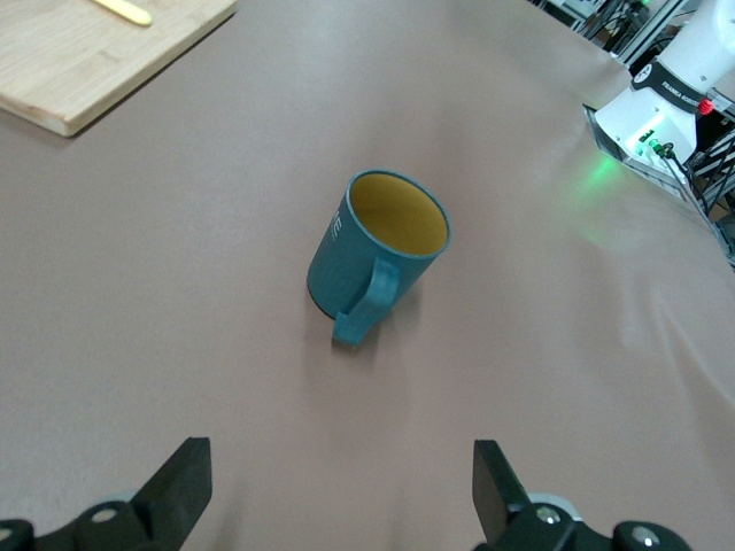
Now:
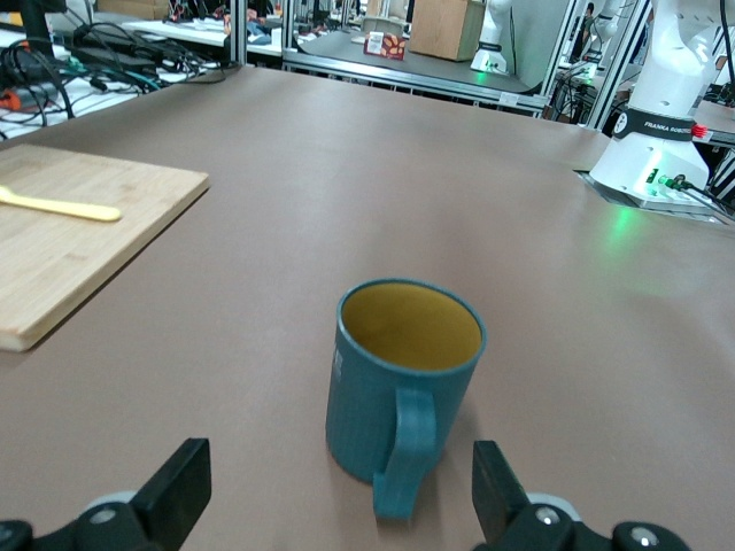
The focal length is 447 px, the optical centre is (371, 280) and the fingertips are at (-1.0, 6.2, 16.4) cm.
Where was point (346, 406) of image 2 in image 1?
[333, 259]
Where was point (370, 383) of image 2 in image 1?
[357, 249]
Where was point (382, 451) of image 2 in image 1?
[349, 298]
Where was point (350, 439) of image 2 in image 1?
[328, 284]
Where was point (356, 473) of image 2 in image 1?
[324, 308]
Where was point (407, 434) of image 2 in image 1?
[375, 291]
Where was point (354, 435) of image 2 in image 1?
[332, 281]
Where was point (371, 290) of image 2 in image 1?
[377, 177]
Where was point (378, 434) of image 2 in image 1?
[351, 286]
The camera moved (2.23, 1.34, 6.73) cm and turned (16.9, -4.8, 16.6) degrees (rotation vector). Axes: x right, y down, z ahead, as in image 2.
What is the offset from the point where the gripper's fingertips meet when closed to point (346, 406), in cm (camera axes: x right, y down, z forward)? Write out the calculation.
Match in image 1: (333, 259)
Lens distortion: small
With the camera's turn undone = (333, 259) rotated by (-16.9, 4.8, -16.6) degrees = (385, 398)
Parallax in x = 385 - 346 = 39 px
Pixels from centre = 385 - 371 = 14 px
Depth = (focal length · move right - pixels from centre · move ahead) / parallax = (447 · 2.23 - 14 · 6.73) / 39 = (996.81 - 94.22) / 39 = 902.59 / 39 = 23.1 cm
Right of the camera = (x - centre x) · depth / focal length = (346 - 371) · 23.1 / 447 = -1.3 cm
Down from the camera = (y - centre y) · depth / focal length = (406 - 280) · 23.1 / 447 = 6.5 cm
Offset = (right, down, depth) - fingertips = (-1.3, 6.5, 23.1) - (-1.0, 6.2, 16.4) = (-0.3, 0.3, 6.7) cm
Would the fingertips close on that exact spot? no
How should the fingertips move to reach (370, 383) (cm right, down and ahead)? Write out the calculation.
Match in image 1: (357, 249)
Lens distortion: small
With the camera's turn undone = (357, 249) rotated by (-16.9, 4.8, -16.6) degrees = (405, 381)
Parallax in x = 405 - 370 = 35 px
Pixels from centre = 405 - 371 = 34 px
Depth = (focal length · move right - pixels from centre · move ahead) / parallax = (447 · 2.23 - 34 · 6.73) / 35 = (996.81 - 228.82) / 35 = 767.99 / 35 = 21.9 cm
Right of the camera = (x - centre x) · depth / focal length = (370 - 371) · 21.9 / 447 = 0.0 cm
Down from the camera = (y - centre y) · depth / focal length = (383 - 280) · 21.9 / 447 = 5.0 cm
Offset = (right, down, depth) - fingertips = (0.0, 5.0, 21.9) - (-1.0, 6.2, 16.4) = (1.0, -1.2, 5.5) cm
Would the fingertips close on that exact spot? no
